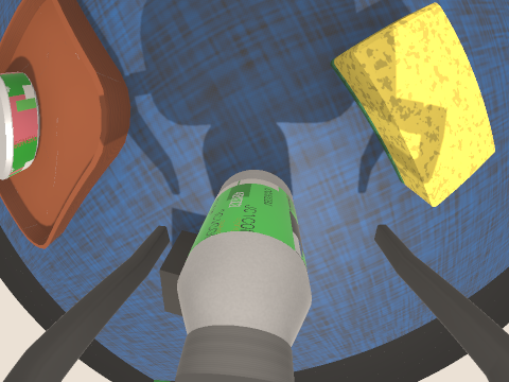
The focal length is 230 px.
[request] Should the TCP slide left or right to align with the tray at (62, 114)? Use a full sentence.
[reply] In this image, the tray at (62, 114) sits on the gripper's left.
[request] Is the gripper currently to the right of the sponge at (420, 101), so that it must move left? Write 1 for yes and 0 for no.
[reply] 0
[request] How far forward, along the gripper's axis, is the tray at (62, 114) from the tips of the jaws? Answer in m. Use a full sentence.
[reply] The approach-axis offset between the TCP and the tray at (62, 114) is 0.025 meters.
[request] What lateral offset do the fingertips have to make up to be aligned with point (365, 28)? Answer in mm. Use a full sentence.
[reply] The left-right offset of point (365, 28) with respect to the end effector is 51 millimeters right.
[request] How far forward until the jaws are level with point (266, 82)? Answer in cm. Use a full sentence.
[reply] In the pointing direction, the distance still to close between the jaws and point (266, 82) is 2.9 centimeters.
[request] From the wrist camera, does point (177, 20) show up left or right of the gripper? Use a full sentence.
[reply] To line up with point (177, 20), the gripper must shift left.
